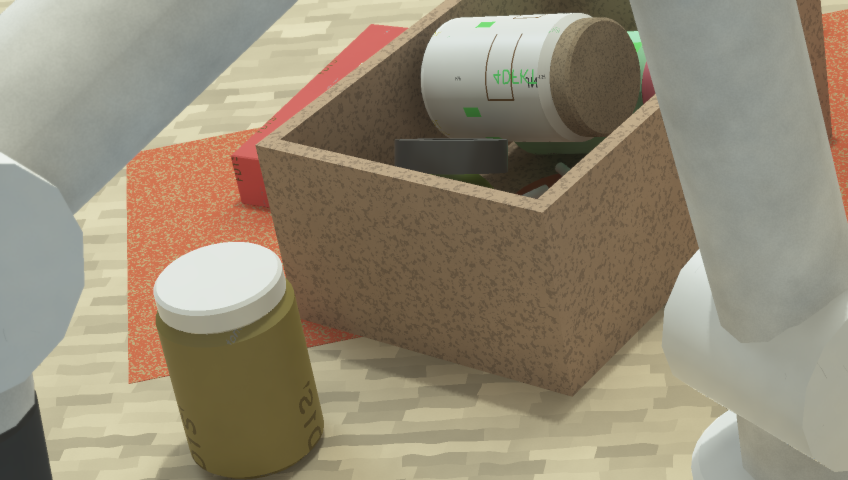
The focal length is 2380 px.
Between the jar near (530, 77) and the spot at pixel (334, 49), what's closest to the camera?
=> the jar near (530, 77)
Between the spot at pixel (606, 131) and the spot at pixel (749, 361), what's closest to the camera?
=> the spot at pixel (749, 361)
Between the spot at pixel (561, 5) and the spot at pixel (419, 176), what's closest to the camera?
=> the spot at pixel (419, 176)
What's the distance between the jar near (530, 77) and the spot at pixel (561, 5)? [metres]
=> around 0.20 meters
the camera and the spot at pixel (569, 26) less than 2.7 meters apart?
=> yes
If I'm looking through this camera, how far away is the spot at pixel (632, 93)? [metres]
=> around 1.40 meters
